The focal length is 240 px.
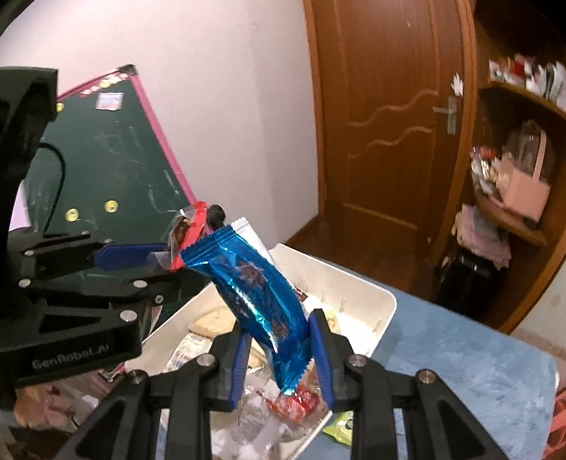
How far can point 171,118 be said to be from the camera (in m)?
0.691

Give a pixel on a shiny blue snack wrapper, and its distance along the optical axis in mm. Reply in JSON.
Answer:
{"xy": [253, 281], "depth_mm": 105}

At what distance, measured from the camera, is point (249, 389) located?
23.7cm

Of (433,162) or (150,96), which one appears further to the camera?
(433,162)

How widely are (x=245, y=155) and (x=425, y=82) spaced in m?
0.976

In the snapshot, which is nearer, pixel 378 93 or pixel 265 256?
pixel 265 256

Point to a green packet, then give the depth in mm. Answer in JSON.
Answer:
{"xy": [340, 428], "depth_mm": 209}

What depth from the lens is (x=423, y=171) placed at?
1.115 m

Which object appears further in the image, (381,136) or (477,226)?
(381,136)

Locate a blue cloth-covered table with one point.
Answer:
[473,374]

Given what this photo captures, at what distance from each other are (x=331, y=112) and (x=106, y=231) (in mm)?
1303

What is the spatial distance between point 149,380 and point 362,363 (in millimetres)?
74

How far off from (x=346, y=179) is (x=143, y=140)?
4.079 ft

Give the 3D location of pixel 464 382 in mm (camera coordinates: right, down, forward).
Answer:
(283, 224, 223)

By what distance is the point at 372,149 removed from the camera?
1.254 metres

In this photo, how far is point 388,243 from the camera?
4.913 ft

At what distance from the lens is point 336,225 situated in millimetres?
1713

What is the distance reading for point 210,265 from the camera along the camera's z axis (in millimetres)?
102

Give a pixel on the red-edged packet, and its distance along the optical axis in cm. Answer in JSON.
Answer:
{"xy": [187, 231], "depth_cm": 14.3}

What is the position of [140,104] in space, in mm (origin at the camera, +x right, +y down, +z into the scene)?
(-373, -348, 484)

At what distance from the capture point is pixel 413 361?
0.279 m
